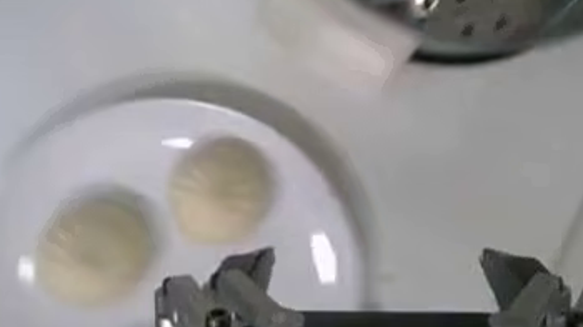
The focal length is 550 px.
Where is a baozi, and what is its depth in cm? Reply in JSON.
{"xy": [220, 189], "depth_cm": 41.3}
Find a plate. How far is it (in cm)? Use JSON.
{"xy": [150, 129], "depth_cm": 41.0}
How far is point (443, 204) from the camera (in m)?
0.45
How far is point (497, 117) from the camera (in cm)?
46.6
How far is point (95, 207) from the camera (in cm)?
40.0
